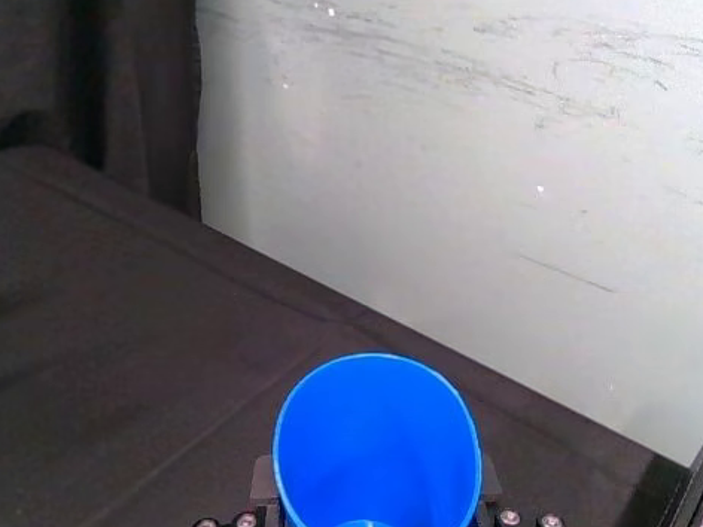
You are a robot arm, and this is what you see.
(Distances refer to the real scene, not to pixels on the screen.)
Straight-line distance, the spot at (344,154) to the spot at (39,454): 570 millimeters.
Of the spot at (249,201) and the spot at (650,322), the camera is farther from the spot at (249,201).
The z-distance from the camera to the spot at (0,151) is 780 millimeters.
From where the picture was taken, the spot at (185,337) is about 482 millimeters away.
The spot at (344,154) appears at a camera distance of 830 millimeters.
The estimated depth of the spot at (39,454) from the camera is 373 millimeters.
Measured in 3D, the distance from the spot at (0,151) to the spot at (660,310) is 838 millimeters.
